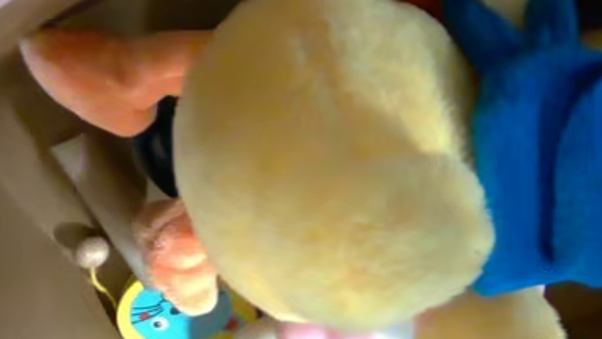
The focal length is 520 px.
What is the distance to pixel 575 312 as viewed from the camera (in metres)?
0.195

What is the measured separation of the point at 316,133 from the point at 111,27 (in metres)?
0.102

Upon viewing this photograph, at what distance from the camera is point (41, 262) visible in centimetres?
16.9

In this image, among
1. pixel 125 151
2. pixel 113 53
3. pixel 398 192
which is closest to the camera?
pixel 398 192

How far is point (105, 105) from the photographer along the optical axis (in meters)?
0.115

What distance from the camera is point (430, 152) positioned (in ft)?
0.247

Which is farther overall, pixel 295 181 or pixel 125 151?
pixel 125 151

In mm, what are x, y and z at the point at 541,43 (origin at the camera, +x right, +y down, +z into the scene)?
(40, -21, 89)

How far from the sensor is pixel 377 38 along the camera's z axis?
0.081 meters

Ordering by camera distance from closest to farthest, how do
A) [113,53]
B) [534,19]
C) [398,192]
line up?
[398,192] → [534,19] → [113,53]

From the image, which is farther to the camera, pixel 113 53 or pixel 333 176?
pixel 113 53

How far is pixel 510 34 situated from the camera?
92mm

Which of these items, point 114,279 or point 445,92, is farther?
point 114,279

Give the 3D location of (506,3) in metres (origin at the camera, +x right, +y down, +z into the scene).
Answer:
(0.037, -0.030, 0.095)

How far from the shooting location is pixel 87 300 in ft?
0.591

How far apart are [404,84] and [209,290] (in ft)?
0.277

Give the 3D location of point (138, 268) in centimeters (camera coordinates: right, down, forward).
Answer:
(-5.4, 3.3, 16.7)

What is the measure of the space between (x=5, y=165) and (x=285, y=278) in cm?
13.0

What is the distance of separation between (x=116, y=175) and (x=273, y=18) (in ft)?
0.328

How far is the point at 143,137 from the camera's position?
14.7 cm

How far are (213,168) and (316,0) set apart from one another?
0.101 ft

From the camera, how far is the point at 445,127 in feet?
0.266
